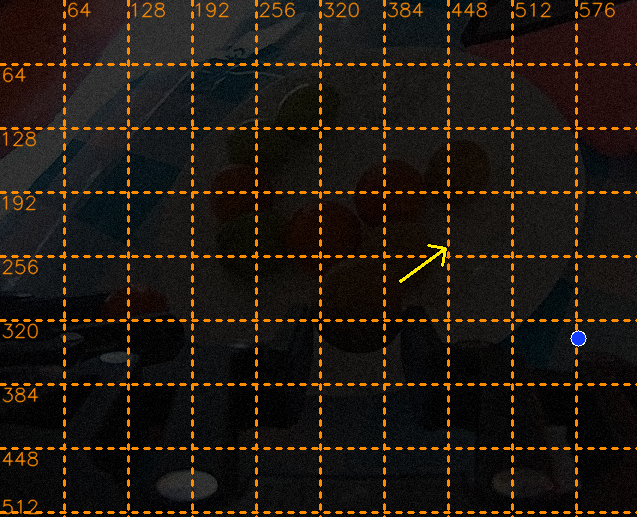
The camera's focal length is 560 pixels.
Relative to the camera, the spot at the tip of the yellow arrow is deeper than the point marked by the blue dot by 3 cm.
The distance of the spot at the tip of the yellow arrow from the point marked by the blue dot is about 7 cm.
